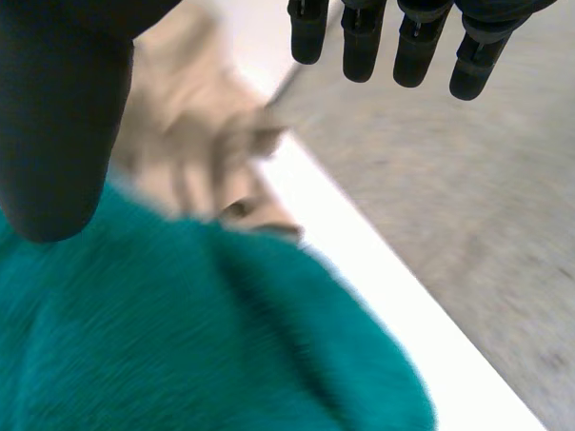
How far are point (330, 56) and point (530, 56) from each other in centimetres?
42.0

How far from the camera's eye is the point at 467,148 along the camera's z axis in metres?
0.63

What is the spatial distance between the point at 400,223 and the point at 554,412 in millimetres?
352

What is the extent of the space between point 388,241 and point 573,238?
11.02 inches

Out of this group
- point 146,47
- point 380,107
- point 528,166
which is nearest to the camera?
point 146,47

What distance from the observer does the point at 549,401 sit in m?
0.51

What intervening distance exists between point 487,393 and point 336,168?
489 millimetres

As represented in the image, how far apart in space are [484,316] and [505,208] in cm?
17.1

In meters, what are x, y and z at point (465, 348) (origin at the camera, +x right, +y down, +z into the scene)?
(0.264, 0.199, 0.553)

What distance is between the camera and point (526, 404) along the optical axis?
1.714 ft

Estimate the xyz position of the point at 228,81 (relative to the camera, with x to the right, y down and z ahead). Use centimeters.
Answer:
(-7.8, -17.6, 49.1)

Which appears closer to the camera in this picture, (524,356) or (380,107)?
(524,356)

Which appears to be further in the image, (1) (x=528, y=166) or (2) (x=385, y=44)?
(2) (x=385, y=44)

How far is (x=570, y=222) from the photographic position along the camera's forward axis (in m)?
0.52

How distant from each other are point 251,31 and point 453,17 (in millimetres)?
412

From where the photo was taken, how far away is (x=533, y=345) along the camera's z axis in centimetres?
53.0

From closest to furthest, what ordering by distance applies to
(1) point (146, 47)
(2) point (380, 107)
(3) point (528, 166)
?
1. (1) point (146, 47)
2. (3) point (528, 166)
3. (2) point (380, 107)

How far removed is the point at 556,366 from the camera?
1.669ft

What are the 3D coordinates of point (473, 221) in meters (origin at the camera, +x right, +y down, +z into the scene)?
(0.304, 0.009, 0.608)

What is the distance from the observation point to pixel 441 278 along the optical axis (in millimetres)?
629

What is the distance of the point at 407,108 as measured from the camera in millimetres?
717

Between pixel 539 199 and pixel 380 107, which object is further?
pixel 380 107

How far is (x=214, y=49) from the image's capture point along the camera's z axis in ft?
1.59
